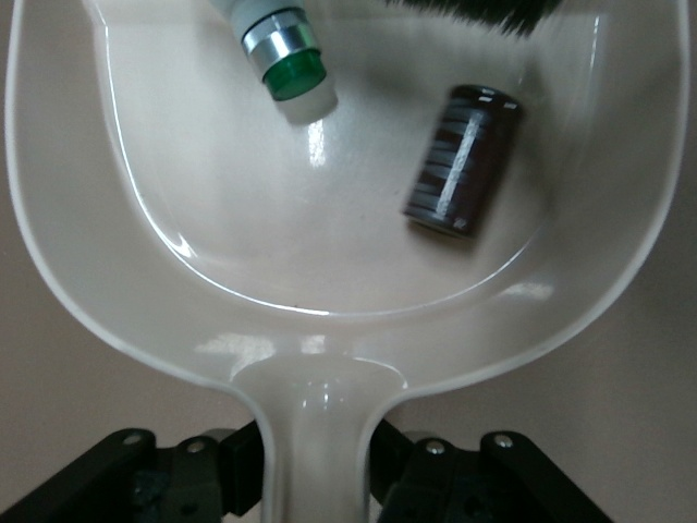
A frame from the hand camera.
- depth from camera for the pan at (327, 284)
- 205mm, roughly.
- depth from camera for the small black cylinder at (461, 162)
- 187mm, roughly.
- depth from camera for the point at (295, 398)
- 140mm, roughly.
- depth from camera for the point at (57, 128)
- 184mm, roughly.
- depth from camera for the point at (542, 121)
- 198mm, roughly.
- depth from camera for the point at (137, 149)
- 210mm, roughly.
